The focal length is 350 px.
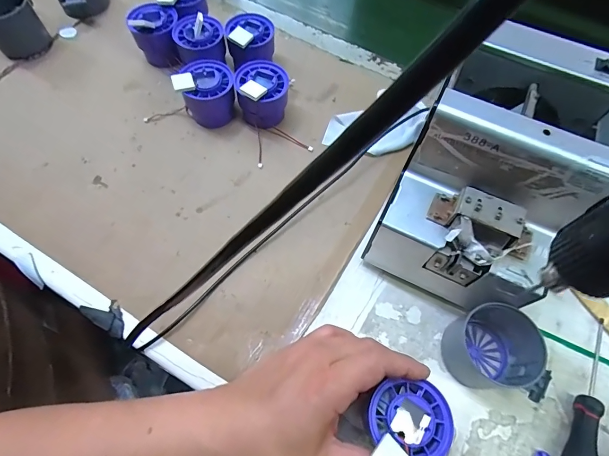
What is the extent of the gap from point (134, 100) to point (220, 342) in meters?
0.298

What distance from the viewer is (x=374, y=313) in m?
0.316

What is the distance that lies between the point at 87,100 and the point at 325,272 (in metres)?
0.344

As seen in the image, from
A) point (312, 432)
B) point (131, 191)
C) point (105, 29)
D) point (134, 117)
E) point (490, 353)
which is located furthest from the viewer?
point (105, 29)

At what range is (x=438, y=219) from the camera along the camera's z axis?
0.264 metres

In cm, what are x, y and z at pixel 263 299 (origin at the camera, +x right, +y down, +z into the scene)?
(-3.7, 6.3, 31.3)

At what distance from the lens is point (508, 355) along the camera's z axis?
29.3 centimetres

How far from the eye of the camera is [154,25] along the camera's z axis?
0.399 meters

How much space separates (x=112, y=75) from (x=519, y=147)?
448mm

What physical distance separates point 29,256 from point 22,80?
240mm

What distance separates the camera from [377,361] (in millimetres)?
234

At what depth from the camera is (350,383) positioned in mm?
226

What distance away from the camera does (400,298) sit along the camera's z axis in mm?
323

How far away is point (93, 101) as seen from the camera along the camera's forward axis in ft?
1.353

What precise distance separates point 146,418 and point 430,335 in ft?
0.756

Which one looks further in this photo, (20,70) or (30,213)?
(20,70)

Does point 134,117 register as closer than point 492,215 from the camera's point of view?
No

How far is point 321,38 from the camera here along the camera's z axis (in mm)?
485

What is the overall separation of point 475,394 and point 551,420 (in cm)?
6.1

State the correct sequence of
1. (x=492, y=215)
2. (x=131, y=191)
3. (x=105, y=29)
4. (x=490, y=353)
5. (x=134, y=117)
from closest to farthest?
(x=492, y=215) → (x=490, y=353) → (x=131, y=191) → (x=134, y=117) → (x=105, y=29)

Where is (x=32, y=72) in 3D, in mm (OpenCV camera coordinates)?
(-332, -190, 431)

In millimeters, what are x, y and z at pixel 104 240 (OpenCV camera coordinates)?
(-188, 12, 332)

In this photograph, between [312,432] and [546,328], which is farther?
[546,328]
